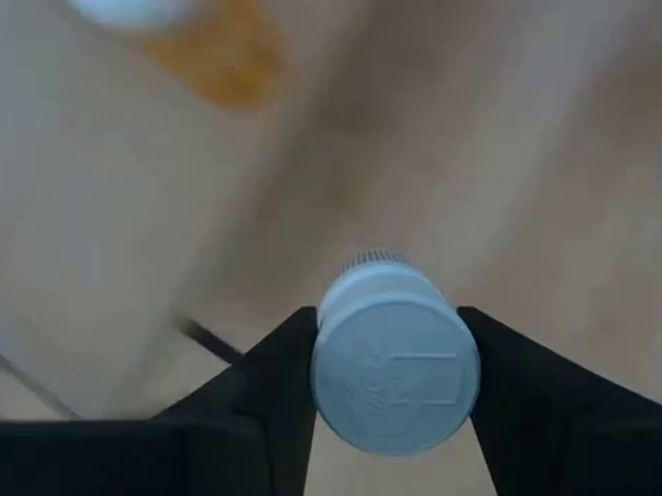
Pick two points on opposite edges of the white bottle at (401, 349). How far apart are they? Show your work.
Real size ≈ 3.2 cm
Edges: (323, 419), (450, 306)
Size in pixels = √((450 − 323)² + (419 − 306)²) = 170 px
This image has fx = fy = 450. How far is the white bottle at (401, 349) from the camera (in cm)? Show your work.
Depth = focal length × real size / size in pixels = 450 × 3.2 / 170 = 8.5 cm
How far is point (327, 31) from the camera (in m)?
0.31
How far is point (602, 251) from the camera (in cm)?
26.9
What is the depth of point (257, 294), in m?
0.31
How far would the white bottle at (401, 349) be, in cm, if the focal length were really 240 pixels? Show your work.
Depth = focal length × real size / size in pixels = 240 × 3.2 / 170 = 4.5 cm
